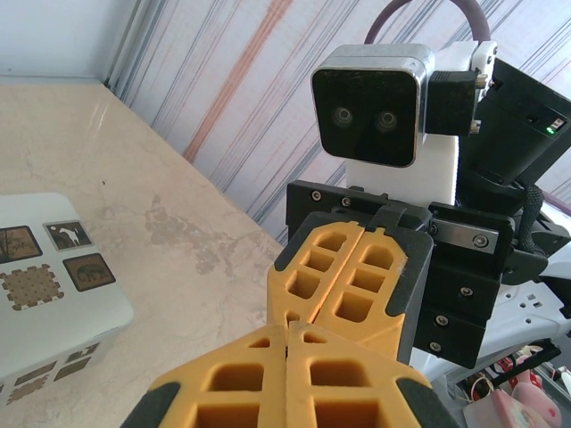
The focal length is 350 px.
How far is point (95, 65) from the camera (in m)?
0.837
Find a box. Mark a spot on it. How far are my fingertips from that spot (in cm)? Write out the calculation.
Where the fingertips would meet: pixel (284, 338), depth: about 9.4 cm
Box: pixel (66, 308), depth: about 30.6 cm
Ahead = object depth - fingertip depth = 30.6 - 9.4 = 21.2 cm
Right of the fingertips: about -19.3 cm
Down from the fingertips: about 5.1 cm
Total distance = sqrt(ahead^2 + right^2 + down^2) = sqrt(21.2^2 + (-19.3)^2 + 5.1^2) = 29.1 cm
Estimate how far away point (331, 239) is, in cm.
14.0
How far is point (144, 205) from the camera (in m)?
0.581
